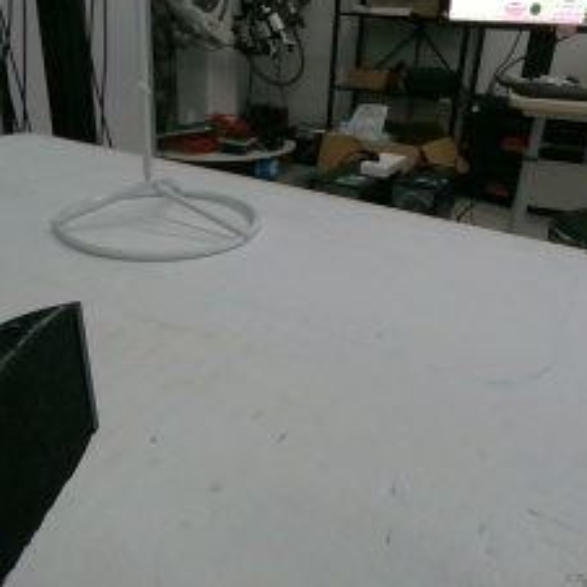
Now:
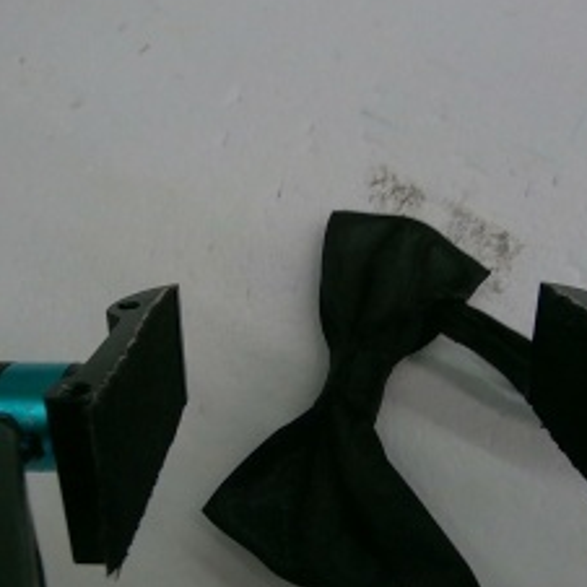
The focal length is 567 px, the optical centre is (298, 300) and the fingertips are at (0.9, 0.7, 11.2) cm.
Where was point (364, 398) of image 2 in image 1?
out of view
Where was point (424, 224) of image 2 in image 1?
out of view
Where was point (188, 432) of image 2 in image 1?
out of view
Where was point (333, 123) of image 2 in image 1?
[502, 522]
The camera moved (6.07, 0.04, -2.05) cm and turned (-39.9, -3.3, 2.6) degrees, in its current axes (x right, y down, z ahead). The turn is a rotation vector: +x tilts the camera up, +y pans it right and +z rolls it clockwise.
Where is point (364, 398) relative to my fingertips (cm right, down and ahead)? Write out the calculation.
Same point in image 1: out of view, so can't triangulate
Estimated depth ≈ 14.7 cm
Right of the camera = (x - centre x) * depth / focal length = (364 - 298) * 14.7 / 567 = 1.7 cm
Down from the camera = (y - centre y) * depth / focal length = (398 - 300) * 14.7 / 567 = 2.5 cm
From the fingertips = (right, down, depth) - fingertips = (1.7, 2.5, 14.7) - (0.9, 0.7, 11.2) = (0.8, 1.8, 3.5) cm
Between the fingers? no
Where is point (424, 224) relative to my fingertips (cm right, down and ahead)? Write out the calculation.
Same point in image 1: out of view, so can't triangulate
Estimated depth ≈ 16.7 cm
Right of the camera = (x - centre x) * depth / focal length = (424 - 298) * 16.7 / 567 = 3.7 cm
Down from the camera = (y - centre y) * depth / focal length = (224 - 300) * 16.7 / 567 = -2.2 cm
From the fingertips = (right, down, depth) - fingertips = (3.7, -2.2, 16.7) - (0.9, 0.7, 11.2) = (2.8, -2.9, 5.5) cm
Between the fingers? no
